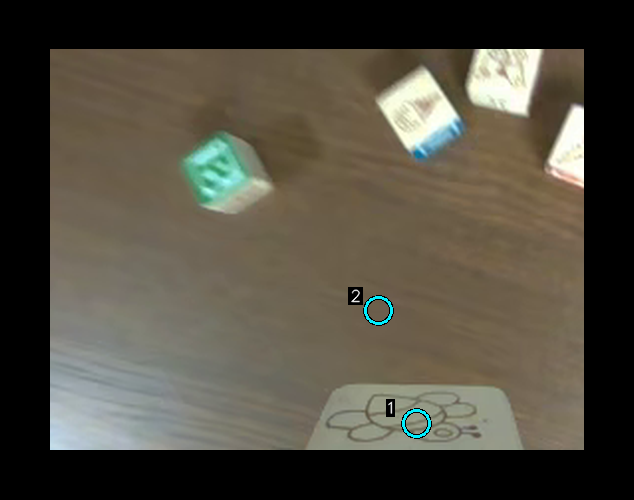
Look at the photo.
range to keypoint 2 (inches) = 13.8
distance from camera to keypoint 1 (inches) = 3.4
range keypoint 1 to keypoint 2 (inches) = 10.4
